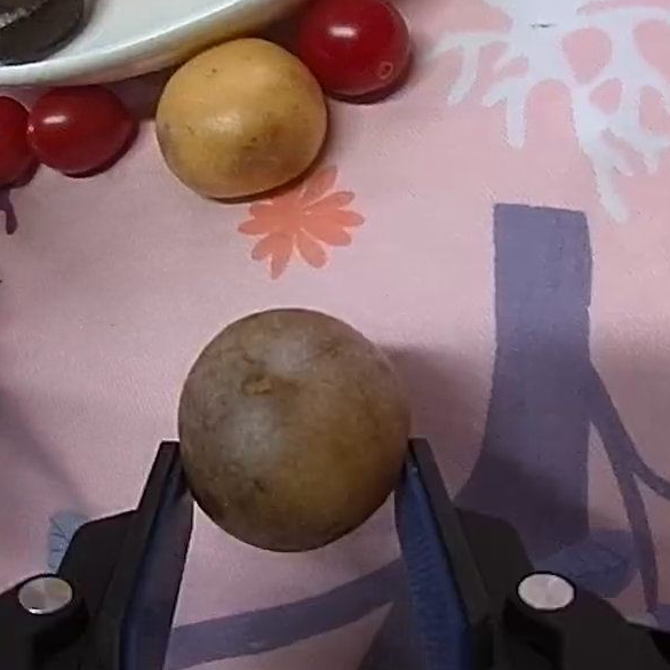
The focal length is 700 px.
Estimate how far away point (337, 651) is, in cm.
14.0
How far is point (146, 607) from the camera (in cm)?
8.4
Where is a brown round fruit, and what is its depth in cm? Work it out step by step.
Location: (292, 401)
Edge pixels: (293, 310), (293, 551)
Size in the image = 551 − 310 = 241 px
Physical size ≈ 4.0 cm
Distance = focal length × physical size ÷ size in the image = 700 × 4.0 ÷ 241 = 11.6 cm
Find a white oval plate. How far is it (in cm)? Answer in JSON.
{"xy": [222, 4], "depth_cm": 17.2}
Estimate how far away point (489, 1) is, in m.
0.193
